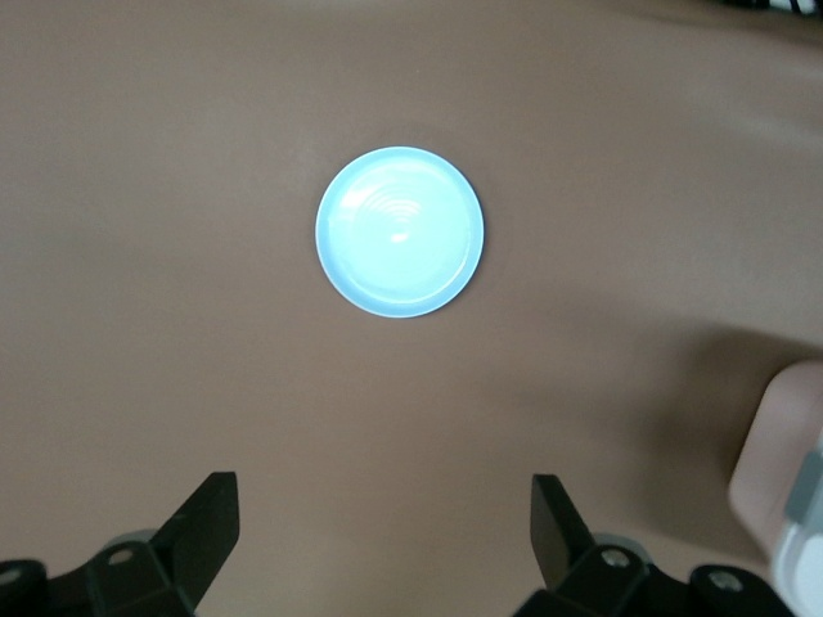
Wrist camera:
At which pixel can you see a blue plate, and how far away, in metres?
(399, 232), 0.56 meters

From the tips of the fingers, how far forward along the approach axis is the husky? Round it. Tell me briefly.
The camera can't see the husky from here.

